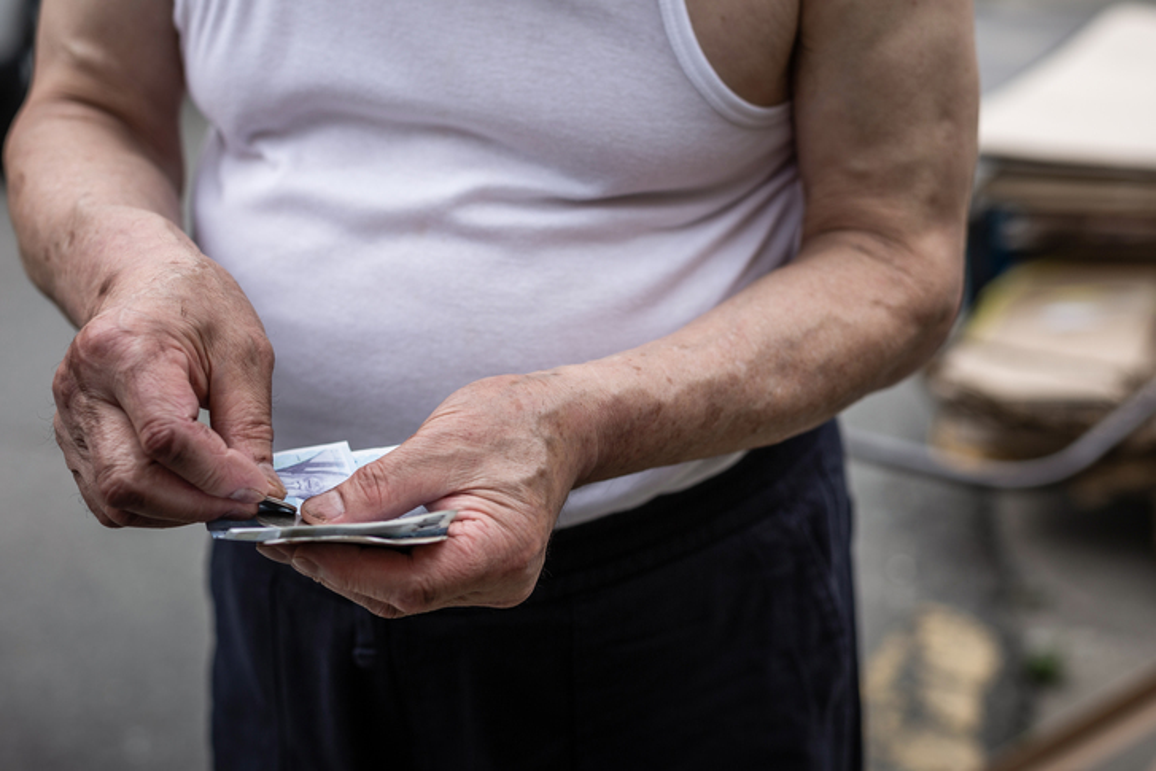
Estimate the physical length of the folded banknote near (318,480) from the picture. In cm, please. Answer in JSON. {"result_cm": 12.0}
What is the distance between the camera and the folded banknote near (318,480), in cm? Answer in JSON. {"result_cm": 82.1}
